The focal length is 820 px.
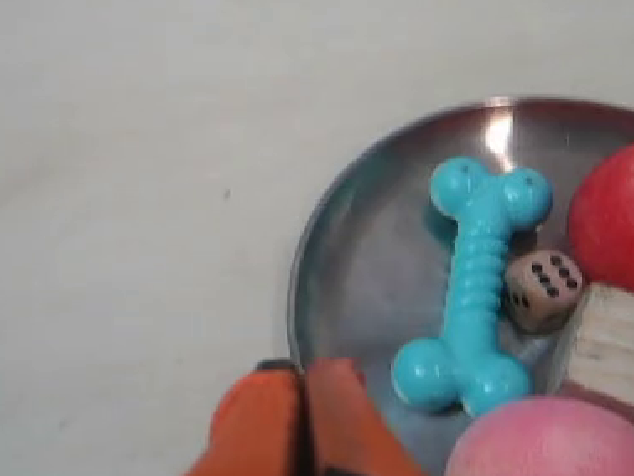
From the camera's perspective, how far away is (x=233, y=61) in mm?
497

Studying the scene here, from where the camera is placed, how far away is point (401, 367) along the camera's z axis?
36.5 centimetres

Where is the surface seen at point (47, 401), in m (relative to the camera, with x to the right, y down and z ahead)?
(-0.121, 0.073, 0.375)

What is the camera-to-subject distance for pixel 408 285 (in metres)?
0.408

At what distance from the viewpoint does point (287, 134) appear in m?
0.464

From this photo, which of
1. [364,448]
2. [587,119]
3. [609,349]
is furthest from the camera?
[587,119]

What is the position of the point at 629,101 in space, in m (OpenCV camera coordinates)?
(0.181, -0.080, 0.483)

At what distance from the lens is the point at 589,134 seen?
0.452 metres

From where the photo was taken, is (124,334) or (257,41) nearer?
(124,334)

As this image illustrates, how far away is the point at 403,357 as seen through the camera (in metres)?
0.366

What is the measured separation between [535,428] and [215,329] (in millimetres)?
159

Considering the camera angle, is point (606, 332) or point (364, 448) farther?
point (606, 332)

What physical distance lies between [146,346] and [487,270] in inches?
6.43

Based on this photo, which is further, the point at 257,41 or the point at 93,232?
the point at 257,41

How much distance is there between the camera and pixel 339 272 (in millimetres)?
407

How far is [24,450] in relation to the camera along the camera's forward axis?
36.3 centimetres

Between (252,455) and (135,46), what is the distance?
0.450 m

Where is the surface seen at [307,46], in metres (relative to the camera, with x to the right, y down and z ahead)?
(-0.006, -0.119, 0.506)

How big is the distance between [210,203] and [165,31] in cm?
14.0

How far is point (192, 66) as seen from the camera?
494 millimetres

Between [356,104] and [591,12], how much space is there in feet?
0.563

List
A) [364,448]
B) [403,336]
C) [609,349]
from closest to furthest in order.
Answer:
[364,448], [609,349], [403,336]

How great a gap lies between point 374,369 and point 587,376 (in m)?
0.094
